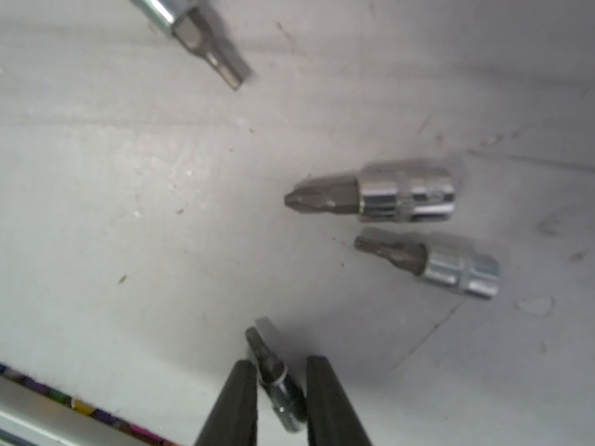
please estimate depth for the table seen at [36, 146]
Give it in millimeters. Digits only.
75
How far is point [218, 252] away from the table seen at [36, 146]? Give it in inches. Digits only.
2.1
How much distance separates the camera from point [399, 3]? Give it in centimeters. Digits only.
6.4
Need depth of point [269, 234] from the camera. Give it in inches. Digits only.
3.3
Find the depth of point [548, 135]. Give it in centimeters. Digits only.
7.4
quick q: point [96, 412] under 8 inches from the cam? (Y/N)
Y.
